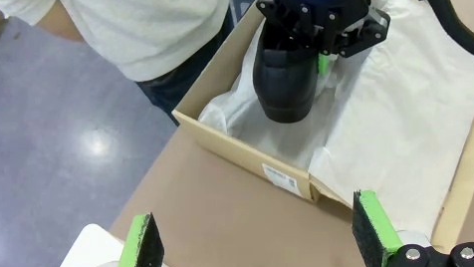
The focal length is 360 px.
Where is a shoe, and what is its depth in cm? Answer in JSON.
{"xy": [285, 67], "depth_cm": 34.9}
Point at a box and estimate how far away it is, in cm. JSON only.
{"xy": [216, 80], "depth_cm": 55.3}
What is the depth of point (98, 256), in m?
0.388
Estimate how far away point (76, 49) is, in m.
2.250
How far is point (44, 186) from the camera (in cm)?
174.4
